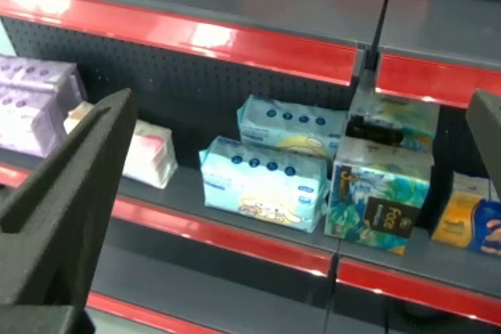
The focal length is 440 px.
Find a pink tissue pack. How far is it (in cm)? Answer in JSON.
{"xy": [4, 116], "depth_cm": 76.9}
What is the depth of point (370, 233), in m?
0.702
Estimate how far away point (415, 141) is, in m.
0.641
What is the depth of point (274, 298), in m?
1.009
